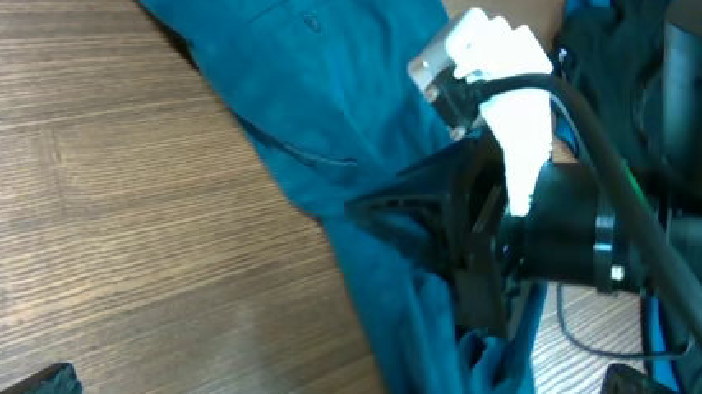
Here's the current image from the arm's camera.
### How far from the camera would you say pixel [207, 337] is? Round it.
Roughly 30 cm.

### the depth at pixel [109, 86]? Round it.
Close to 29 cm.

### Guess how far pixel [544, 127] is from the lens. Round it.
22 cm from the camera.

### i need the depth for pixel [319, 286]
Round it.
Roughly 35 cm from the viewpoint.

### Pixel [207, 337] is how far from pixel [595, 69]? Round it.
approx 48 cm

